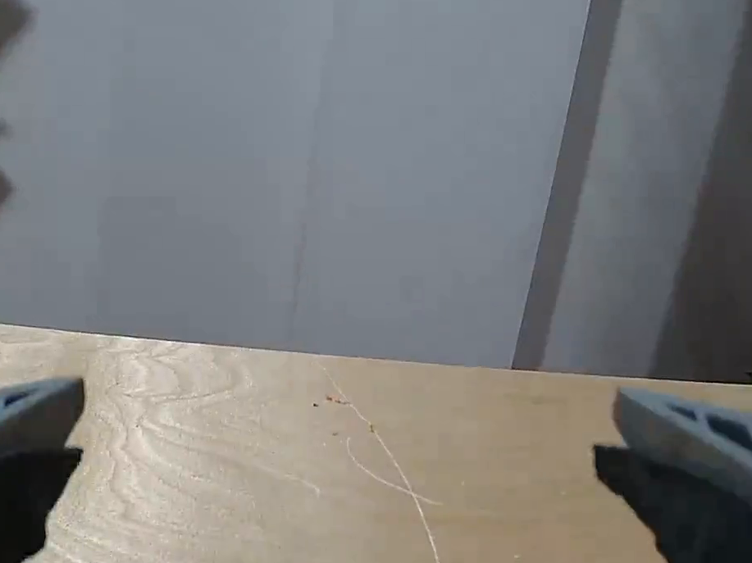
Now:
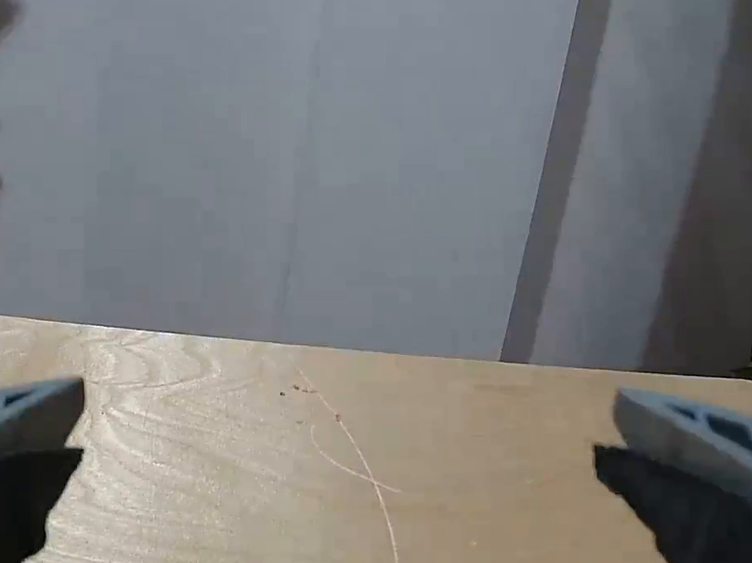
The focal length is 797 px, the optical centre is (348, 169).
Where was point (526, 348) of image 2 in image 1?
[538, 354]
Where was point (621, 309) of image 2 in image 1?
[633, 314]
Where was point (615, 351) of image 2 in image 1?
[628, 357]
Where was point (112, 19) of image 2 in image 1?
[123, 25]
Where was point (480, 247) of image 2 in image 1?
[493, 253]
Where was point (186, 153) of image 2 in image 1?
[197, 159]
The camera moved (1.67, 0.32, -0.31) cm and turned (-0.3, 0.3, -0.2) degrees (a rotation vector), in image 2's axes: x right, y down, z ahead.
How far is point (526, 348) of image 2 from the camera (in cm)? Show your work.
In image 1: (538, 354)
Lens distortion: small
Corrected for the turn = (538, 354) rotated by (0.3, -0.3, 0.2) degrees = (533, 350)
Parallax in x = 533 - 526 = 7 px, too small to triangulate
Depth by eye ~ 202.2 cm
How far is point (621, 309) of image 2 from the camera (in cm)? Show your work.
In image 1: (633, 314)
Lens distortion: small
Corrected for the turn = (633, 314) rotated by (0.3, -0.3, 0.2) degrees = (628, 310)
Parallax in x = 628 - 621 = 7 px, too small to triangulate
Depth by eye ~ 202.5 cm
